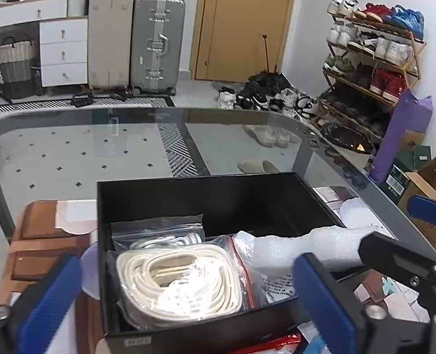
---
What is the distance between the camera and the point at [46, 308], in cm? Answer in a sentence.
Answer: The camera sees the point at [46, 308] at a depth of 6.3 cm.
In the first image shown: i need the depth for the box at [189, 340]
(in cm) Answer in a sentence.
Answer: From where the picture was taken, the box at [189, 340] is about 12.2 cm away.
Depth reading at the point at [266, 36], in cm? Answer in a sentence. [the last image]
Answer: The z-distance from the camera to the point at [266, 36] is 229.4 cm.
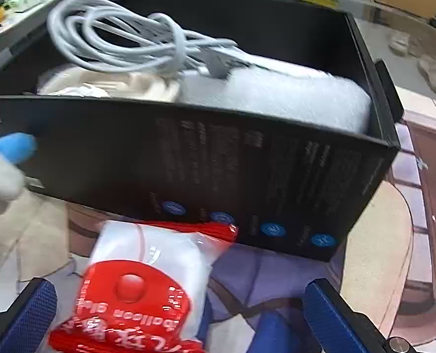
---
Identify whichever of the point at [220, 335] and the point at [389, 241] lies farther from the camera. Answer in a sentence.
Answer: For the point at [220, 335] versus the point at [389, 241], the deeper object is the point at [389, 241].
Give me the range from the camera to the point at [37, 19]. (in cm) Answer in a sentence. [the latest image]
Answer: The point at [37, 19] lies at roughly 81.2 cm from the camera.
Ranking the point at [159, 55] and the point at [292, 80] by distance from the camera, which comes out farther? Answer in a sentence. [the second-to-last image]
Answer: Comparing the point at [159, 55] with the point at [292, 80], the object at greater depth is the point at [292, 80].
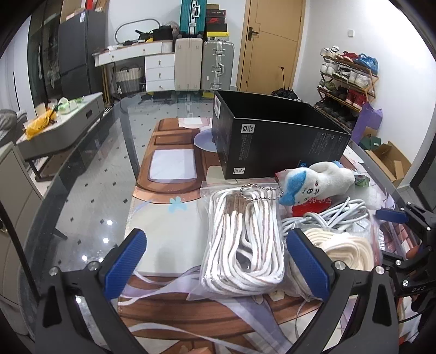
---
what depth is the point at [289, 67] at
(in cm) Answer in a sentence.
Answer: The point at [289, 67] has a depth from the camera of 200.0 cm.
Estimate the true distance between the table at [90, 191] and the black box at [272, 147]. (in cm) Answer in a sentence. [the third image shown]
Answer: The straight-line distance between the table at [90, 191] and the black box at [272, 147] is 23.7 cm.
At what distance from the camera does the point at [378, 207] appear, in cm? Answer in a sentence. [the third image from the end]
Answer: The picture puts the point at [378, 207] at a depth of 37.2 cm.
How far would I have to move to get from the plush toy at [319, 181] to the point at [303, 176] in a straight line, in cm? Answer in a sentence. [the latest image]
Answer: A string stretched from the plush toy at [319, 181] to the point at [303, 176] would measure 2.1 cm.
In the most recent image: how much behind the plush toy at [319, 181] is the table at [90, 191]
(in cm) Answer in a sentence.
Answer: Seen from the camera, the table at [90, 191] lies further off than the plush toy at [319, 181] by about 5.6 cm.
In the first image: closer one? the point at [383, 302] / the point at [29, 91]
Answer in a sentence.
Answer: Looking at the point at [383, 302] and the point at [29, 91], the camera sits closer to the point at [383, 302].
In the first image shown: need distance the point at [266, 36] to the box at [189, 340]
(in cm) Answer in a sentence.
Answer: The real-world distance between the point at [266, 36] and the box at [189, 340] is approximately 263.2 cm.
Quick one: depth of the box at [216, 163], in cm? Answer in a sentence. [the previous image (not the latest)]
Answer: Looking through the camera, the box at [216, 163] is about 9.9 cm away.
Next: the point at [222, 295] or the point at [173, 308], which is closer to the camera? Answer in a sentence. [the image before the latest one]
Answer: Between the point at [222, 295] and the point at [173, 308], the one more in the foreground is the point at [173, 308].
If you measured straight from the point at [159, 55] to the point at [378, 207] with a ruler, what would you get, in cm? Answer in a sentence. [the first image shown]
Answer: The distance from the point at [159, 55] to the point at [378, 207] is 172.6 cm.
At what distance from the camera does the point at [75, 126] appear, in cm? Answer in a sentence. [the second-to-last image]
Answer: The point at [75, 126] lies at roughly 10.1 cm from the camera.
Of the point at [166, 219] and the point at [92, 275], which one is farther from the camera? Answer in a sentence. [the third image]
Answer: Measured from the camera, the farther of the point at [92, 275] and the point at [166, 219] is the point at [166, 219].
